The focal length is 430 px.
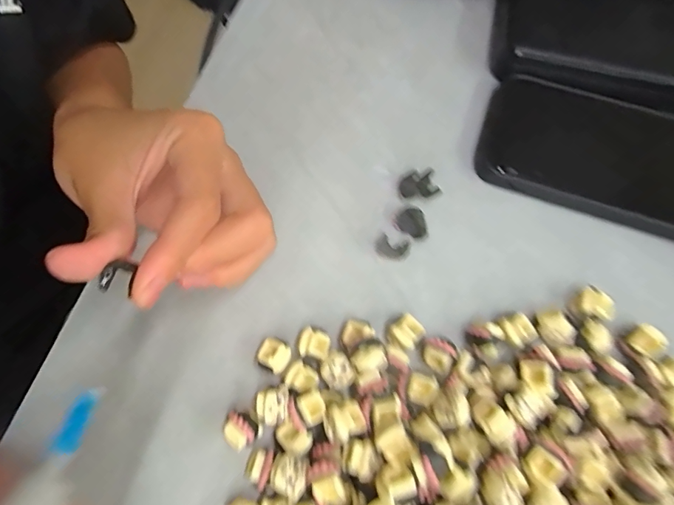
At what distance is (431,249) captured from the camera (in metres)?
0.237

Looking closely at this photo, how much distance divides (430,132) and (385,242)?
8.0 centimetres

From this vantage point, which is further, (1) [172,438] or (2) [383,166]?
(2) [383,166]

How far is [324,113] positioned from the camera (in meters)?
0.270

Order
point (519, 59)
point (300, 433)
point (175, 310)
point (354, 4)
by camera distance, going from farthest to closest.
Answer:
point (354, 4)
point (519, 59)
point (175, 310)
point (300, 433)

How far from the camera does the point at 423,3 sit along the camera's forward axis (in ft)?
1.021

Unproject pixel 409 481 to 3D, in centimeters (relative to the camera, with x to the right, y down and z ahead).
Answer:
(2.6, 8.4, 15.8)

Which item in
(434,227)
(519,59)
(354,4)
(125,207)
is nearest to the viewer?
(125,207)

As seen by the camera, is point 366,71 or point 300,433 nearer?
point 300,433

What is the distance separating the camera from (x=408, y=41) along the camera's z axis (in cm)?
29.7

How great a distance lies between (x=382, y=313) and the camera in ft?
0.726

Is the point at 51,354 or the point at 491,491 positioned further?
the point at 51,354

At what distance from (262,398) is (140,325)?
7.4 centimetres

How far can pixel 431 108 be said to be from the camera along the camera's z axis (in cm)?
27.7

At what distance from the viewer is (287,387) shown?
19.0cm

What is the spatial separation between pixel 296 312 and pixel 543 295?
0.129 metres

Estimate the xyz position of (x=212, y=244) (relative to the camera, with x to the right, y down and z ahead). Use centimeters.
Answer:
(-4.8, -0.3, 16.1)

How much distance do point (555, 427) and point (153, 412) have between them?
177 mm

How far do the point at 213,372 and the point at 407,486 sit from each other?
0.328 ft

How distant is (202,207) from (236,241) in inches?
0.80

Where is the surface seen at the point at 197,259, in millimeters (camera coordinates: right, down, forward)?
(-54, 3, 161)

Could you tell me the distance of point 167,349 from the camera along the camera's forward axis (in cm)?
20.2

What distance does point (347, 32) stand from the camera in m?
0.293
